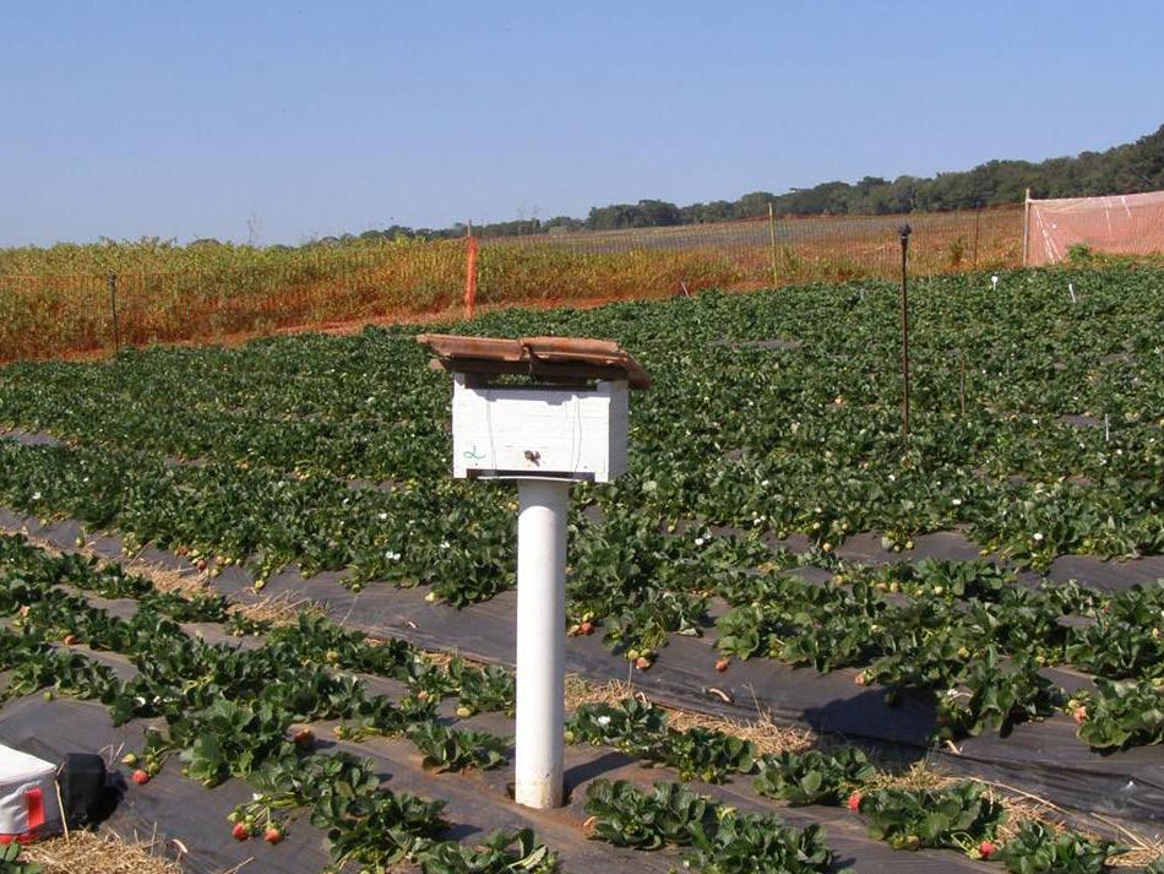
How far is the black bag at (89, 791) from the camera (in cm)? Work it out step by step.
Edge pixels: (85, 752), (85, 828)
True size ≈ 25.4 cm
Apparent size = 828 - 752 = 76 px
Focal length ≈ 1350 px
Depth = focal length · true size / apparent size = 1350 · 25.4 / 76 = 451.2 cm
